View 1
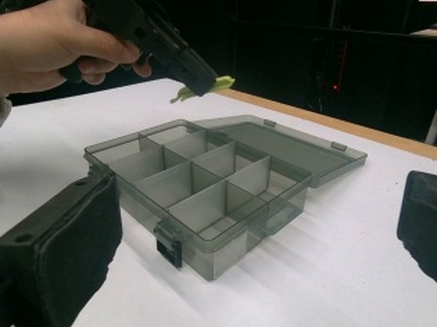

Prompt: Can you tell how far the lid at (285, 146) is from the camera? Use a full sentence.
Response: Looking through the camera, the lid at (285, 146) is about 16.0 inches away.

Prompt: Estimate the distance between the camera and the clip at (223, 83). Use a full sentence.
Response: Measured from the camera, the clip at (223, 83) is 11.3 inches away.

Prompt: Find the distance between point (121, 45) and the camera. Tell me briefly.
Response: The photo places point (121, 45) at a depth of 10.3 inches.

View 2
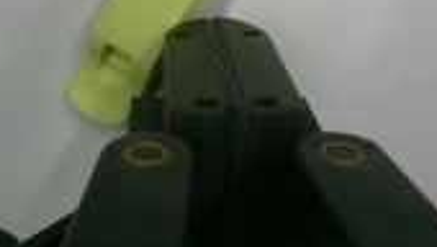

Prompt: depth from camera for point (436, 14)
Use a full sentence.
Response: From the viewpoint of this photo, point (436, 14) is 4.5 inches away.

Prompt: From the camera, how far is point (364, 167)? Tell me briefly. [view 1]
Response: The range from the camera to point (364, 167) is 14.4 inches.

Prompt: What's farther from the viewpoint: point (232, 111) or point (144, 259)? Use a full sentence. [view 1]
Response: Of point (232, 111) and point (144, 259), the more remote from the camera is point (232, 111).

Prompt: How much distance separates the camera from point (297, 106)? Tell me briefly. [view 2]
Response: Looking through the camera, point (297, 106) is about 3.1 inches away.

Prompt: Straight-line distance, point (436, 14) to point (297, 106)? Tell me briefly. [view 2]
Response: The straight-line distance between point (436, 14) and point (297, 106) is 2.0 inches.

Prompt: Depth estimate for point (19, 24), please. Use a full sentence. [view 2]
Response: From where the picture was taken, point (19, 24) is about 4.1 inches away.

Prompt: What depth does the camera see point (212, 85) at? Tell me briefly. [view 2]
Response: The camera sees point (212, 85) at a depth of 3.3 inches.

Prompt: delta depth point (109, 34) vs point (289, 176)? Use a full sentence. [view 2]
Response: Point (109, 34) is farther from the camera than point (289, 176) by 0.9 inches.

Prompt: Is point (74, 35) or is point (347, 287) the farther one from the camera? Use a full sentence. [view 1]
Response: Of point (74, 35) and point (347, 287), the more remote from the camera is point (74, 35).

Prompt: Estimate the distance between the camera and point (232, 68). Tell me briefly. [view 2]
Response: Point (232, 68) appears at a camera distance of 3.4 inches.

